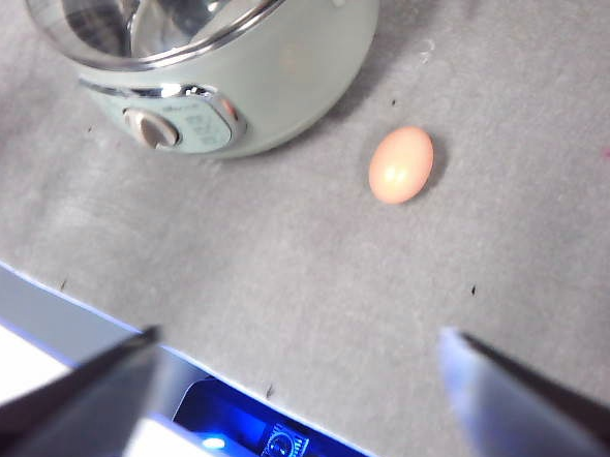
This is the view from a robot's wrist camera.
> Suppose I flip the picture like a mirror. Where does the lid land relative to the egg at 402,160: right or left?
right
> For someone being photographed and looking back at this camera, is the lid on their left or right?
right
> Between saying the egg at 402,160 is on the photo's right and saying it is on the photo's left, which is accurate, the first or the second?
the first
